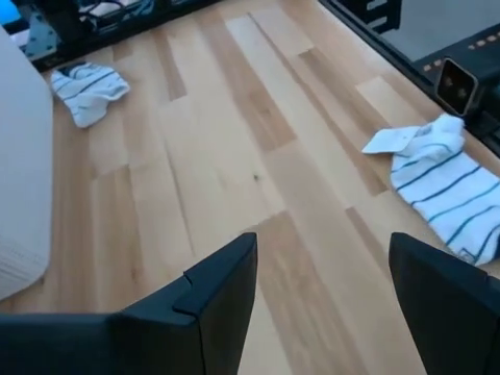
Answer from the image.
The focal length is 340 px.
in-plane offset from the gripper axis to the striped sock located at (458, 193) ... 0.12 m right, 0.04 m down
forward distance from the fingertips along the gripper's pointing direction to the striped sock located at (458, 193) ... 0.15 m
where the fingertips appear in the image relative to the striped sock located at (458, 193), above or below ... below
